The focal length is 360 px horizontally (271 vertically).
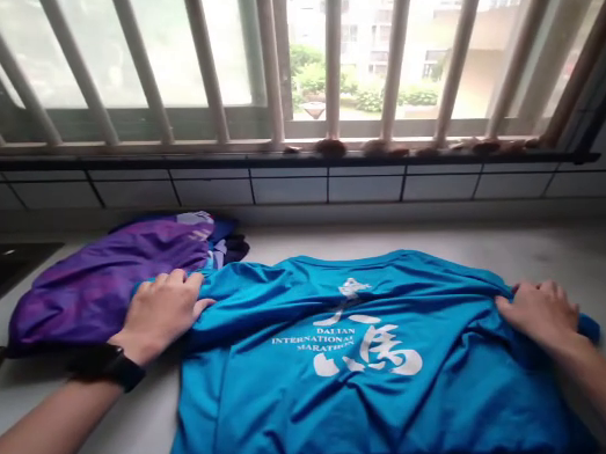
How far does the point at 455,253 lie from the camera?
66.4cm

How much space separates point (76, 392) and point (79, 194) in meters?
0.581

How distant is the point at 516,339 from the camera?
0.427 m

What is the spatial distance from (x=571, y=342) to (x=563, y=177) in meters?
0.513

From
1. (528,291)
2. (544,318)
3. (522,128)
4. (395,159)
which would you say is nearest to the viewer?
(544,318)

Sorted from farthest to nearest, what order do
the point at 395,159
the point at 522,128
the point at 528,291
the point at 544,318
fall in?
the point at 522,128 → the point at 395,159 → the point at 528,291 → the point at 544,318

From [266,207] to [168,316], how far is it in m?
0.408

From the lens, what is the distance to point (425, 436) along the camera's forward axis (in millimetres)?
350

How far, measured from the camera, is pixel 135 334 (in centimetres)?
38.2

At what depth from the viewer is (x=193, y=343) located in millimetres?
453

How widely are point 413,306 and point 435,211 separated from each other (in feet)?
1.132

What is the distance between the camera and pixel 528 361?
0.413m

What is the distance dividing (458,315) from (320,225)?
391mm

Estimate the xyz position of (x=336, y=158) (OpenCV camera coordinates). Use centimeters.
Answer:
(6.4, -17.0, 67.8)

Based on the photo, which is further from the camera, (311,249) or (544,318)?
(311,249)

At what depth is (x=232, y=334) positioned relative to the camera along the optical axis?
0.469m

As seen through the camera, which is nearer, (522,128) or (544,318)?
(544,318)

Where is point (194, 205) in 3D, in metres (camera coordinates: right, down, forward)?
(-0.219, -0.058, 0.756)

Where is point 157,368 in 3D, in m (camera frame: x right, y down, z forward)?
(-0.170, 0.221, 0.434)

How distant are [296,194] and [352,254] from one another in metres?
0.203

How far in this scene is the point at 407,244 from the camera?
696 millimetres

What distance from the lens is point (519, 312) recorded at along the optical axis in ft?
1.427
